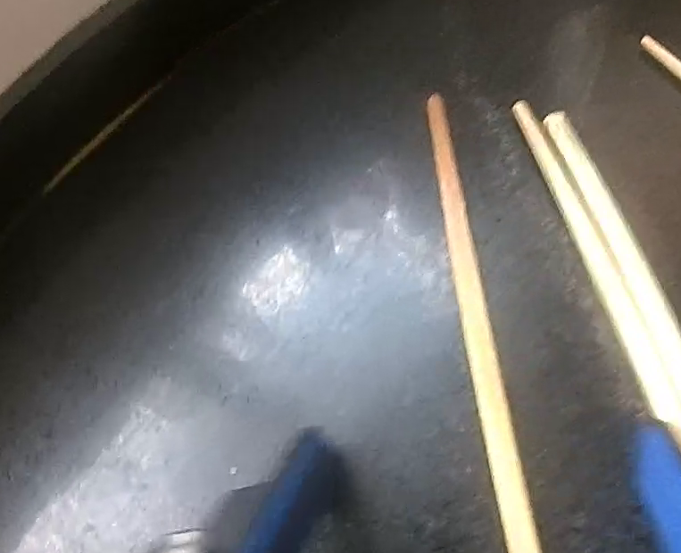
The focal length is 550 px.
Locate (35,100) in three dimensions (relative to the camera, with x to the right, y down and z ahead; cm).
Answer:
(-12.0, -6.5, 17.9)

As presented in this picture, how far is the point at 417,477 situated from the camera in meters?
0.118

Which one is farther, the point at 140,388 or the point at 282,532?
the point at 140,388

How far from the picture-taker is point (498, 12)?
0.621 feet

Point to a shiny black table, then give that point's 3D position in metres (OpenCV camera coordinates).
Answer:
(210, 273), at (-0.039, -0.001, 0.159)

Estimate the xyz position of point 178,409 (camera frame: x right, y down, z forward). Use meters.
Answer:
(-0.045, 0.034, 0.141)

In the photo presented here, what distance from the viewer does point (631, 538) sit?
0.097m

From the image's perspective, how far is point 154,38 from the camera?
7.79 inches

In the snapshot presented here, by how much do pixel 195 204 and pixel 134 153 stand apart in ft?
0.144

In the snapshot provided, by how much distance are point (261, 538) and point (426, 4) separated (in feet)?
0.644

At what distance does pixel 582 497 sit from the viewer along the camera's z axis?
0.344 ft

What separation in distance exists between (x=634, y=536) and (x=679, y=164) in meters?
0.109

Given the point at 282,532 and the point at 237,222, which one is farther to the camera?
the point at 237,222

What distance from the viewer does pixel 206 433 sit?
0.444ft

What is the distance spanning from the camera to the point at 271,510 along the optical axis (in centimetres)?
9.0

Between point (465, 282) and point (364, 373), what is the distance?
1.35 inches

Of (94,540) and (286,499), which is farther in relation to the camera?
(94,540)

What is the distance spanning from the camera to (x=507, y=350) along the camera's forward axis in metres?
0.126
